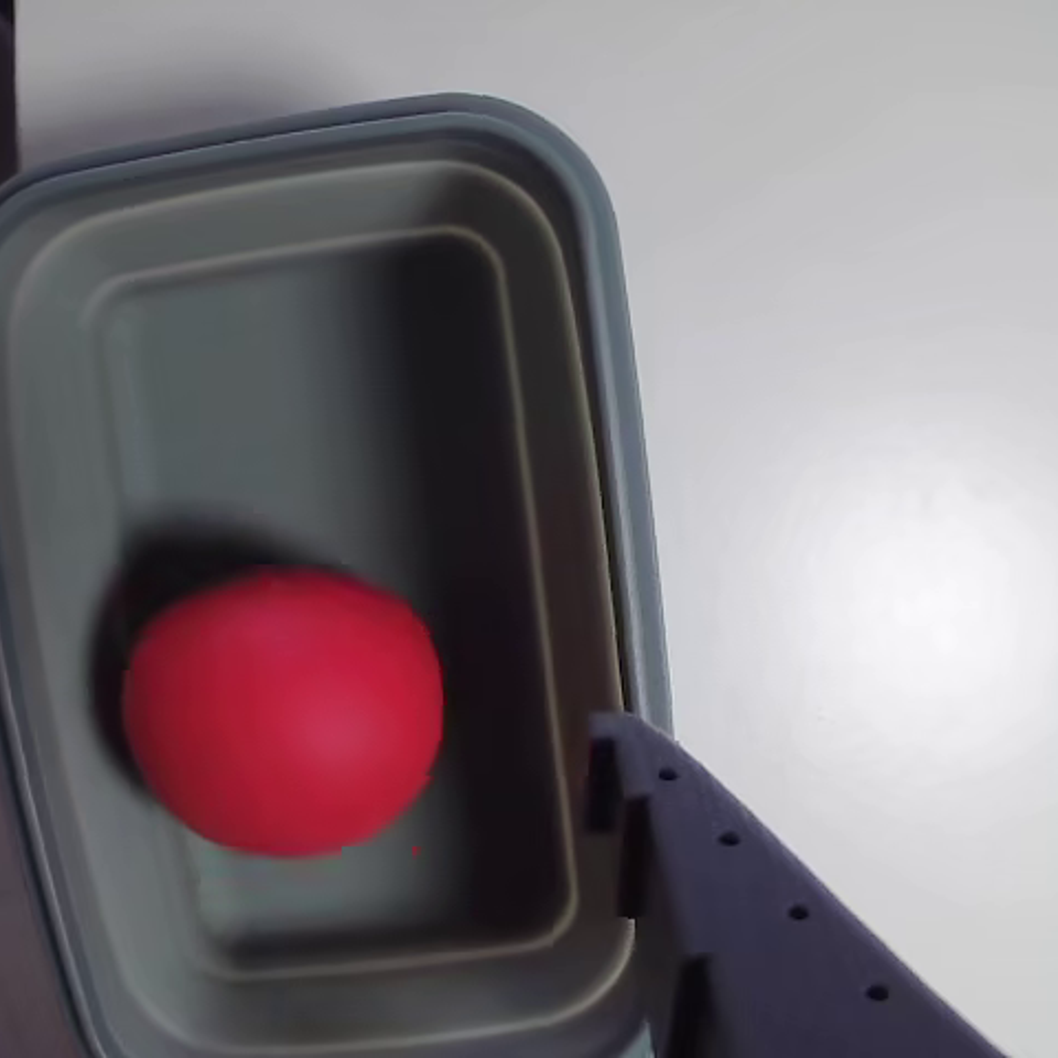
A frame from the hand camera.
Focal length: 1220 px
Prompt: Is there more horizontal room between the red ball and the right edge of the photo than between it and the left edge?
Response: yes

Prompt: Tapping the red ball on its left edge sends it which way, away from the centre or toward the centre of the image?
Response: toward the centre

